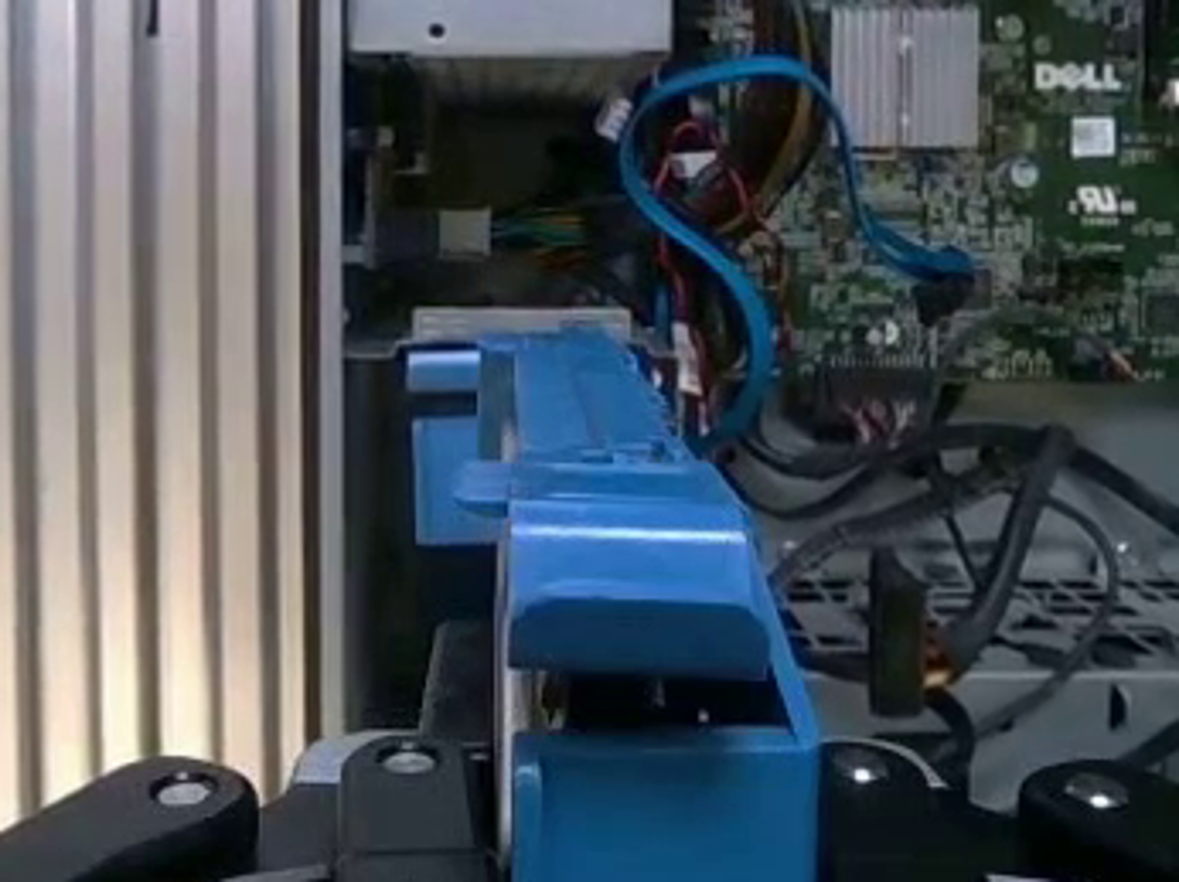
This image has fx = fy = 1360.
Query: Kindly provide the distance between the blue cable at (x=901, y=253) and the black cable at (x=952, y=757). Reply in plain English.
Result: My estimate is 14.5 centimeters.
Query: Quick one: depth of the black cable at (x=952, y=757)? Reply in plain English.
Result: The depth is 33.0 centimeters.
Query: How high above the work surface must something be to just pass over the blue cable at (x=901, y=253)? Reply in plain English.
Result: Its top is 12.7 centimeters up.
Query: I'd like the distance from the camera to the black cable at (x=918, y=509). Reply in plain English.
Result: About 40.9 centimeters.
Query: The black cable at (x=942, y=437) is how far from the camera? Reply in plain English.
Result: 41.0 centimeters, roughly.
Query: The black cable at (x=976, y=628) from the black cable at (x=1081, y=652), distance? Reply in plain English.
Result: Roughly 12.6 centimeters in a straight line.
